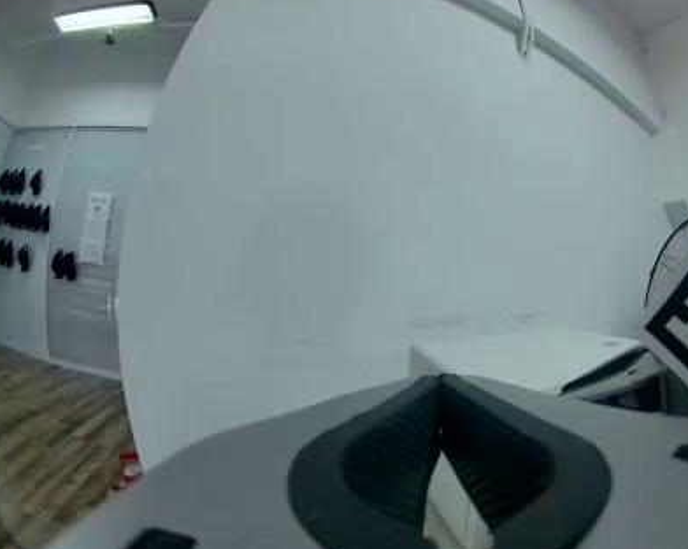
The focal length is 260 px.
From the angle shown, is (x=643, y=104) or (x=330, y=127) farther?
(x=643, y=104)

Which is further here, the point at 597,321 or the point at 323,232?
the point at 597,321

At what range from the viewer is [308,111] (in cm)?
55.1

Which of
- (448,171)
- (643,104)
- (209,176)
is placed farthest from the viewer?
(643,104)

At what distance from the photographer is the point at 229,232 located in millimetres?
546

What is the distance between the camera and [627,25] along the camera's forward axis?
0.611 meters

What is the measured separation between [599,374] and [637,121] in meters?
1.739

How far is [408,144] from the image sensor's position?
576mm

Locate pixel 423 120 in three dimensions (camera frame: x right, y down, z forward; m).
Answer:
(0.184, -0.393, 0.578)

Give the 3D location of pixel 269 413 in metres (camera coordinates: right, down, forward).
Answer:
(-0.169, 0.293, 0.563)

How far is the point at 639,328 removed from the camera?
3.24 inches

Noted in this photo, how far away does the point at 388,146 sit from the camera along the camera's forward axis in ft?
1.876

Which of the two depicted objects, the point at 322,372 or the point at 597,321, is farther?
the point at 597,321

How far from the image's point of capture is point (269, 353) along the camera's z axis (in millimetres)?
561

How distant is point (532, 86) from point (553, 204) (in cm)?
44.8

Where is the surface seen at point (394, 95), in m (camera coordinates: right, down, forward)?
(0.101, -0.448, 0.568)

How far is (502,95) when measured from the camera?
1.973 ft

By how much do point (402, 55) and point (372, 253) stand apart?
1.808ft

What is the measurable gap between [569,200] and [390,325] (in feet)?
2.394

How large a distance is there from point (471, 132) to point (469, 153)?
0.223 feet

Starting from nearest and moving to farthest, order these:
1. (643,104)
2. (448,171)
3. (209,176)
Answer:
(209,176), (448,171), (643,104)

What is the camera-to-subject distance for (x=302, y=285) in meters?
0.566

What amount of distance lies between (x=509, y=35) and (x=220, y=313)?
4.094 feet
